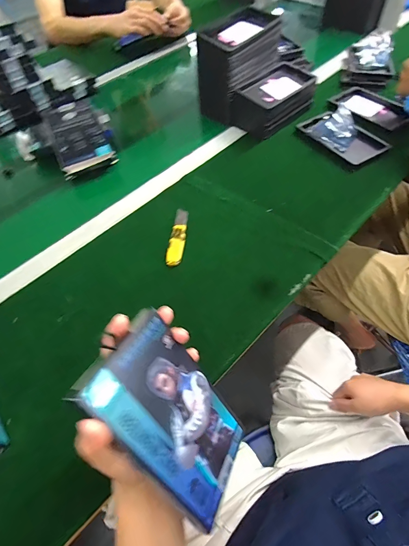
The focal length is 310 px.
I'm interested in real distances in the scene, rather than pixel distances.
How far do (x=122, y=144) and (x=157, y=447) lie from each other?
134.9cm

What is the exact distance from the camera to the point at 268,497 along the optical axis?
16.84 inches

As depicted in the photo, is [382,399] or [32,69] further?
[32,69]

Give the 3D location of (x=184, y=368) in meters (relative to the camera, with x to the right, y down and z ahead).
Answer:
(-0.018, 0.086, 0.277)

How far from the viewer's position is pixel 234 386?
3.165 ft

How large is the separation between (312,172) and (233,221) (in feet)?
0.622

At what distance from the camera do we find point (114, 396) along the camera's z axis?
8.71 inches

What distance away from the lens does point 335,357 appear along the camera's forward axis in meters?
0.623

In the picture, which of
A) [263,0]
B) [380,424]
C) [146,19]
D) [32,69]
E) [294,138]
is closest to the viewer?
[380,424]

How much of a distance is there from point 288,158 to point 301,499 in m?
0.525

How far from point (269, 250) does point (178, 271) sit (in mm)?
139

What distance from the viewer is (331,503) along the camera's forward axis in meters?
0.288

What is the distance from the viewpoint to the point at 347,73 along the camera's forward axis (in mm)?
697

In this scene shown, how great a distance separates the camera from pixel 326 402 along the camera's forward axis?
52.2cm

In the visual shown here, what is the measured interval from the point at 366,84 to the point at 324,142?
0.231 m

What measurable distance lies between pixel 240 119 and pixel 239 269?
1.150 ft

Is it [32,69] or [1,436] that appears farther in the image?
[32,69]

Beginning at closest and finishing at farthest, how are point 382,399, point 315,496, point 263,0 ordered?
point 315,496 → point 382,399 → point 263,0

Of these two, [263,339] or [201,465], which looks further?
[263,339]

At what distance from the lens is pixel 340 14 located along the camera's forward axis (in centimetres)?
87.6

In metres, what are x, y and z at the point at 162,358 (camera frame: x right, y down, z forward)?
(-0.036, 0.073, 0.261)

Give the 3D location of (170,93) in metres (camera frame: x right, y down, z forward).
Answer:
(-0.159, -0.830, 1.415)

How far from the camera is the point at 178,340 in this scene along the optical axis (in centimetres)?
27.5
